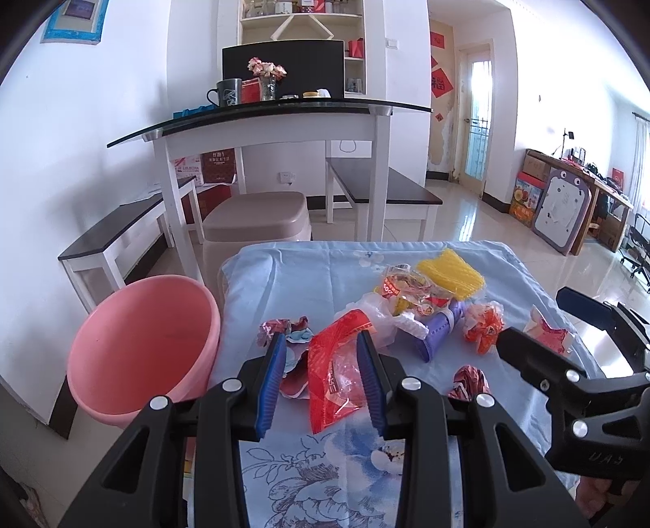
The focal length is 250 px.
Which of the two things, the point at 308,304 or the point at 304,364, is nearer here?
the point at 304,364

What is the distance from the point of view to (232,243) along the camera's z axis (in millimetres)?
582

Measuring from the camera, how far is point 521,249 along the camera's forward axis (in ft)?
4.953

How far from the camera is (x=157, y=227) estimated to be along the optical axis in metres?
1.395

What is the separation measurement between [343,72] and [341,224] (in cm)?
104.7

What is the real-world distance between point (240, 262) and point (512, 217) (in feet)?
9.066

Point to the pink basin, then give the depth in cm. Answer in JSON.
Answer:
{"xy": [142, 345], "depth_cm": 31.5}

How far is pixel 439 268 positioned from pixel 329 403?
0.209 metres

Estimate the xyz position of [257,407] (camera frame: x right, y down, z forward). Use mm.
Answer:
(-21, 42, 70)

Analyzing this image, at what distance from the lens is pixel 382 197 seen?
683mm

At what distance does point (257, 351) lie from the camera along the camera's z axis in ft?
0.835

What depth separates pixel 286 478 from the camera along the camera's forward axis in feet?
0.488

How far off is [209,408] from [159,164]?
2.349ft

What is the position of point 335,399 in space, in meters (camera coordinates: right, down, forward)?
(0.010, 0.106, 0.195)

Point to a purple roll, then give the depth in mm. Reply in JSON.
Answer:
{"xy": [440, 329], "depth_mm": 247}

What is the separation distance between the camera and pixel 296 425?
7.43 inches

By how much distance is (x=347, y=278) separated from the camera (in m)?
0.365

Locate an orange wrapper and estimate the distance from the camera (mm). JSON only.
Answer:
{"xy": [483, 325], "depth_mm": 241}

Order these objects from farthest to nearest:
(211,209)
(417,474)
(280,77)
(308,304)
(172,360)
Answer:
(211,209) → (280,77) → (172,360) → (308,304) → (417,474)

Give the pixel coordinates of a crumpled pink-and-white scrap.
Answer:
(280, 327)

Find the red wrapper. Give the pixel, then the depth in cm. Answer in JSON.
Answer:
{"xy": [334, 365], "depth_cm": 21.0}

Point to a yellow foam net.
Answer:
(451, 272)

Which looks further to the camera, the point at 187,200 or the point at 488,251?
the point at 187,200
